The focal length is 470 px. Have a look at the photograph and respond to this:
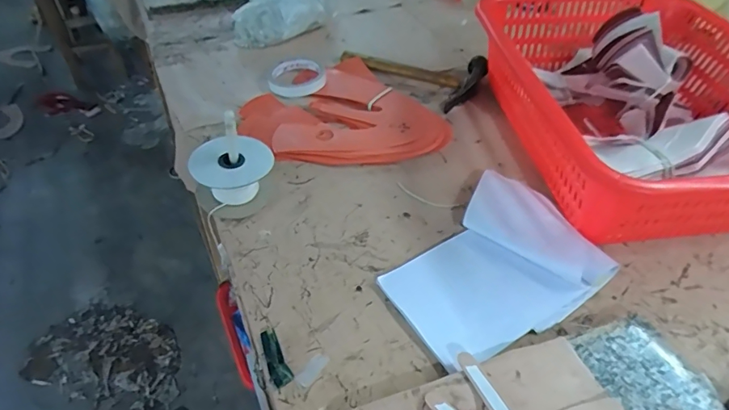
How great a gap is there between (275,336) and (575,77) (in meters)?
0.546

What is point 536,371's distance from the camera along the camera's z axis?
399 mm

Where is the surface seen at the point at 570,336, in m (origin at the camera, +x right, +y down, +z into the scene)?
(0.186, 0.119, 0.425)

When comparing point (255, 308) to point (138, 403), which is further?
point (138, 403)

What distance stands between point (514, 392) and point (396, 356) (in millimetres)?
104

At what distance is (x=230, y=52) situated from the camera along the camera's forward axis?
2.511 feet

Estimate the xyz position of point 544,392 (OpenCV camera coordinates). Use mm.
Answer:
(147, 154, 386)

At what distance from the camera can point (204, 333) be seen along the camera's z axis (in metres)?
1.212

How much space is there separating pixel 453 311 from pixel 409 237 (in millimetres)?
104

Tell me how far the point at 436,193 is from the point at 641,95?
312 millimetres

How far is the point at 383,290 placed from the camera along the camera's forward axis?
477 millimetres

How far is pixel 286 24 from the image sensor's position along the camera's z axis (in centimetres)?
76.7

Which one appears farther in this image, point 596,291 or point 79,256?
point 79,256

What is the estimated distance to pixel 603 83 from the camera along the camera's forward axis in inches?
24.09

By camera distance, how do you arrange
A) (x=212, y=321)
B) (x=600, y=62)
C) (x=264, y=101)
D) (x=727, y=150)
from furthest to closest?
(x=212, y=321) → (x=264, y=101) → (x=600, y=62) → (x=727, y=150)

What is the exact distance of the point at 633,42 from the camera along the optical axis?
1.911 feet

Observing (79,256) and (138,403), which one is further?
(79,256)

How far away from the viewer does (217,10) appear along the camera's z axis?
34.55 inches

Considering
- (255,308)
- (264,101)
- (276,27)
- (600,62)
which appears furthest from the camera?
(276,27)

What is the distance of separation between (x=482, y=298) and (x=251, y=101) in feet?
1.386

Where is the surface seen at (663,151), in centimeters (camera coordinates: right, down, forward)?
(34.4, -6.2, 54.3)

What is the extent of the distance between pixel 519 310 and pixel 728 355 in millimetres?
193

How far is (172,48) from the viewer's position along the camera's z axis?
2.510ft
